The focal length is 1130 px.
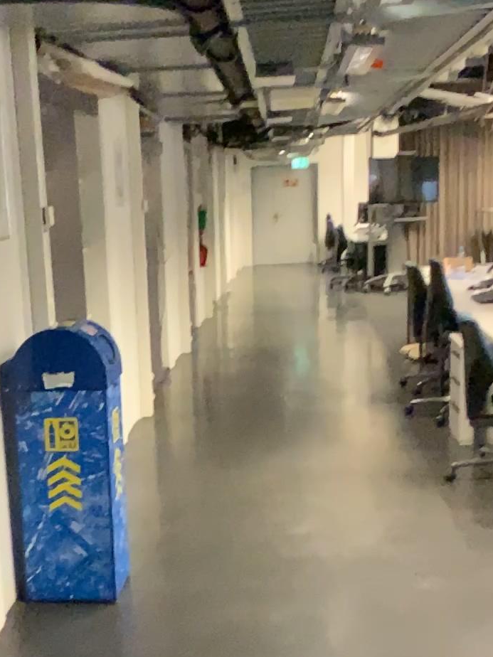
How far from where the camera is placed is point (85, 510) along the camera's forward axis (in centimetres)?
430

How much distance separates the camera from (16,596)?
14.2ft

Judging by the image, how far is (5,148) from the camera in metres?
4.57

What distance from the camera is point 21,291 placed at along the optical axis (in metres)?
4.66

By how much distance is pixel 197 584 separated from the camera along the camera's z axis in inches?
175

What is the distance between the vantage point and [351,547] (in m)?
4.88
